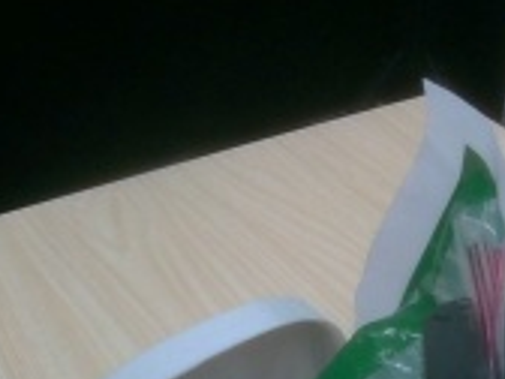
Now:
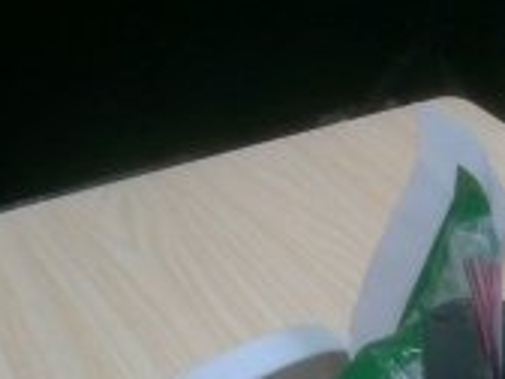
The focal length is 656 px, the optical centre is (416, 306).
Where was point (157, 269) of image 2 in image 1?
[147, 267]
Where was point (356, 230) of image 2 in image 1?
[343, 225]
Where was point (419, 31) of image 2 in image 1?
[406, 33]
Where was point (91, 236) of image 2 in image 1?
[81, 237]
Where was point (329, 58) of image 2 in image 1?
[317, 61]
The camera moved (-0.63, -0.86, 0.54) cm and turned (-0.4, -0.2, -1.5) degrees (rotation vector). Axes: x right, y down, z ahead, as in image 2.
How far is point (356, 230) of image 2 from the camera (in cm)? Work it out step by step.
In image 1: (343, 225)
Lens distortion: small
Corrected for the turn = (343, 225) rotated by (0.4, 0.2, 1.5) degrees = (347, 219)
Shift in y = 219 − 230 = -11 px
Pixels from centre = 219 − 306 = -87 px
Depth = (focal length × move down − pixels from centre × move ahead) / shift = (656 × (-0.86) − (-87) × 0.54) / (-11) = (-564.16 − (-46.98)) / (-11) = -517.18 / (-11) = 47.0 cm
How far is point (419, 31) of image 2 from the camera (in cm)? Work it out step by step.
In image 1: (406, 33)
Lens distortion: small
Corrected for the turn = (406, 33) rotated by (0.4, 0.2, 1.5) degrees = (415, 27)
Shift in x = 415 − 419 = -4 px, too small to triangulate
Estimated depth ≈ 117.1 cm
